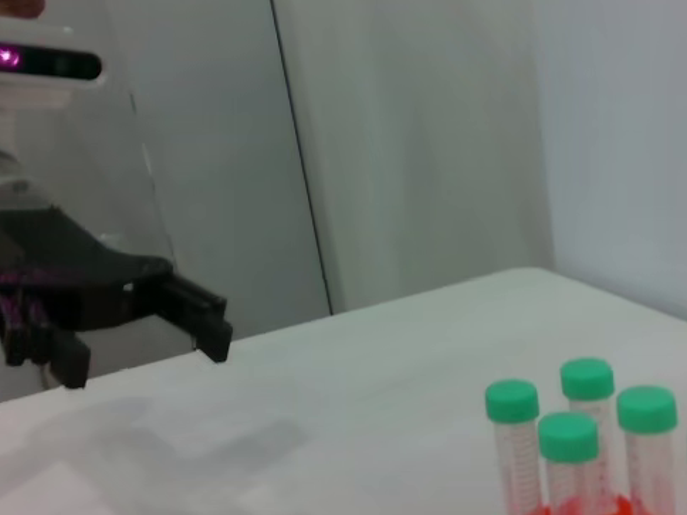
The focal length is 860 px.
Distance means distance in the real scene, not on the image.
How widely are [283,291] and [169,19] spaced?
0.719m

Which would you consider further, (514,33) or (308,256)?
(308,256)

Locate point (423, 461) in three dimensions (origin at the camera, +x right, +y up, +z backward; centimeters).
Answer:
(5.4, -13.7, -57.4)

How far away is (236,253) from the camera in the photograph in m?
2.170

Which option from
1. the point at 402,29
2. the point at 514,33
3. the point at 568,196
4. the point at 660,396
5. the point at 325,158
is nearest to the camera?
the point at 660,396

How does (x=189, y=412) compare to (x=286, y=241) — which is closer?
(x=189, y=412)

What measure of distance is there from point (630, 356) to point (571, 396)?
33.4 centimetres

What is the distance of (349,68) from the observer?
5.291ft

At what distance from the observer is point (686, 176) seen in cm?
67.6

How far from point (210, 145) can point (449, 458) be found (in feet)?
5.248

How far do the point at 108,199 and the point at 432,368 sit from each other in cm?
150.2

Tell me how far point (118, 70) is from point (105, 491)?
1531 millimetres

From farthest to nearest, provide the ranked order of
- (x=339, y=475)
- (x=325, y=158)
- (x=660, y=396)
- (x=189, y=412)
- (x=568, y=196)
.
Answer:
(x=325, y=158)
(x=568, y=196)
(x=189, y=412)
(x=339, y=475)
(x=660, y=396)

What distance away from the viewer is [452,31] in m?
1.207

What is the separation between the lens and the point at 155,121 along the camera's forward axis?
6.647 feet

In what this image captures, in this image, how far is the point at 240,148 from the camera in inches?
82.09

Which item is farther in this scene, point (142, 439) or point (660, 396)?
point (142, 439)

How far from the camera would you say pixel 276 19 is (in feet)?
6.558

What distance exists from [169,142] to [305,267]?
18.23 inches

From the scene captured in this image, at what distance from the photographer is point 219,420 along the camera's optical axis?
0.683 metres

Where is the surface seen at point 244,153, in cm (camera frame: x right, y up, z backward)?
(-23.9, 25.2, -209.1)

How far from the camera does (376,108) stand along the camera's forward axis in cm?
154.1

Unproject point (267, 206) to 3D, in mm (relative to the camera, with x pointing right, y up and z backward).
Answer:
(-189, 128, -2145)
